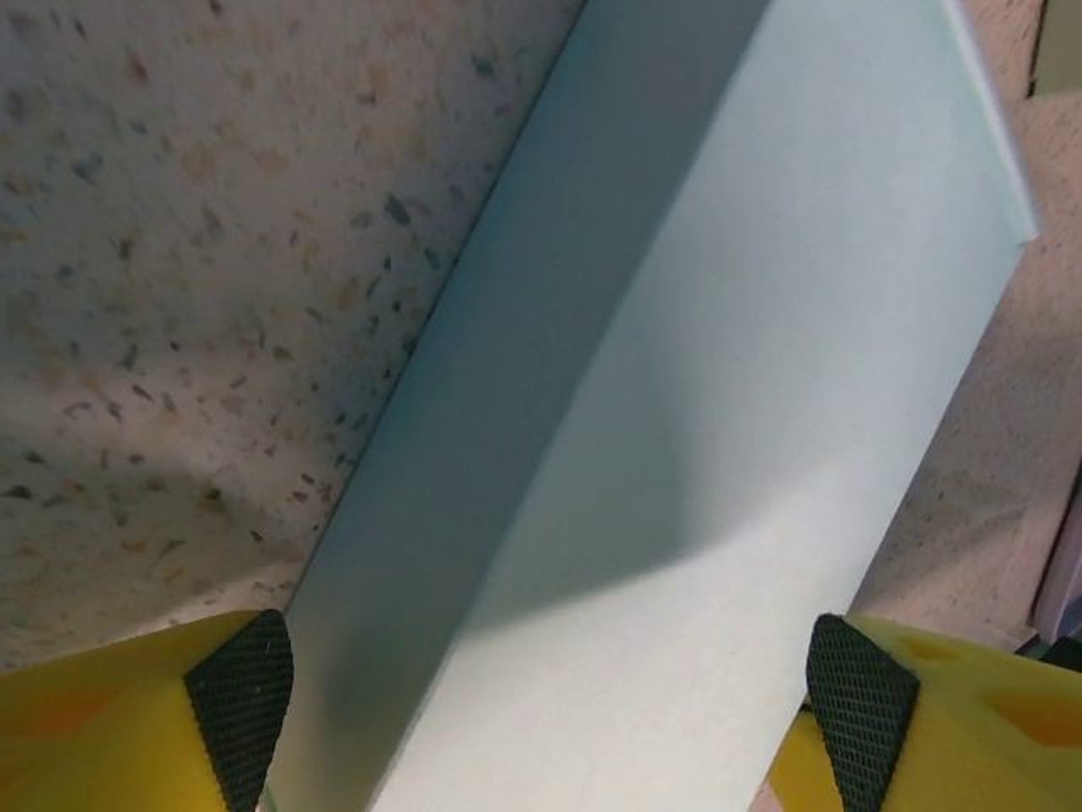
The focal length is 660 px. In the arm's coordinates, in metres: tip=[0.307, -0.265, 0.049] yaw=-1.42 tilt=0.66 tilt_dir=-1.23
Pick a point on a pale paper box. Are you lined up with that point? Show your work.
Pale paper box: pixel (677, 425)
Spot straight below the gripper: (549, 647)
Offset right in the image ≈ 0.014 m
Offset up in the image ≈ 0.033 m
Image right, in the arm's axes = (cos(yaw), sin(yaw)) = (cos(-1.42), sin(-1.42)) = (0.150, -0.989)
Image up, in the arm's axes = (-sin(yaw), cos(yaw)) = (0.989, 0.150)
Move = offset right * image right + offset up * image up = 0.014 * (0.150, -0.989) + 0.033 * (0.989, 0.150) = (0.035, -0.009) m
Target = tip + move = (0.307, -0.265) + (0.035, -0.009) = (0.342, -0.274) m
Length of the move = sqrt(0.035^2 + (-0.009)^2) = 0.036 m
Lined up (within 0.02 m)? 0.036 >= 0.02, so no
